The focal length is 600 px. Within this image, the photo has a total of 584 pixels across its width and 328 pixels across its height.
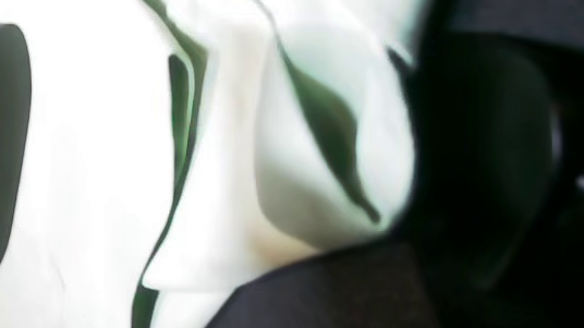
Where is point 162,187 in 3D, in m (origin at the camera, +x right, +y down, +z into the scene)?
(-0.047, 0.008, 0.213)

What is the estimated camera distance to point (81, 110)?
25.9 centimetres

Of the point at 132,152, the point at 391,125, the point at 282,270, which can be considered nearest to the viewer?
the point at 391,125

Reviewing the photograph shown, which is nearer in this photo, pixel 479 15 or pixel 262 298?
pixel 479 15

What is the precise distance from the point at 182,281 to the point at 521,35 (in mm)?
150

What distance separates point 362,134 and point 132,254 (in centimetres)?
15.8

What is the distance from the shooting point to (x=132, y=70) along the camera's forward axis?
0.212 m

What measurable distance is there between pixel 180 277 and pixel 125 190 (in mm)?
46

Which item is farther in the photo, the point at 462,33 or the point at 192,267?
the point at 192,267

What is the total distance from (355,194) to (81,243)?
0.211 m

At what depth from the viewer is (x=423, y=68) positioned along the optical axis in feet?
0.340

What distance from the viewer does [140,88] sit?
0.210m

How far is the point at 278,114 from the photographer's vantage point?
0.131m

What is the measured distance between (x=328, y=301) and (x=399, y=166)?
62 millimetres

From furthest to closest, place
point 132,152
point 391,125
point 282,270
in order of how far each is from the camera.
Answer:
point 132,152, point 282,270, point 391,125

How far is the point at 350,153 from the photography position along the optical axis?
118mm

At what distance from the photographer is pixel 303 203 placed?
0.134 meters

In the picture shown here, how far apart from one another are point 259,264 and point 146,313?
9.7cm

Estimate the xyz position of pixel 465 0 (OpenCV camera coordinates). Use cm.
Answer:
(3.2, -3.1, 11.3)

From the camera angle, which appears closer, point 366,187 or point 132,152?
point 366,187

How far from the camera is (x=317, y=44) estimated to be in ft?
0.390

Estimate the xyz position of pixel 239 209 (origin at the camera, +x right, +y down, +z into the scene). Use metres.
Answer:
(-0.016, 0.013, 0.176)

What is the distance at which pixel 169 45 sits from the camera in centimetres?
17.6
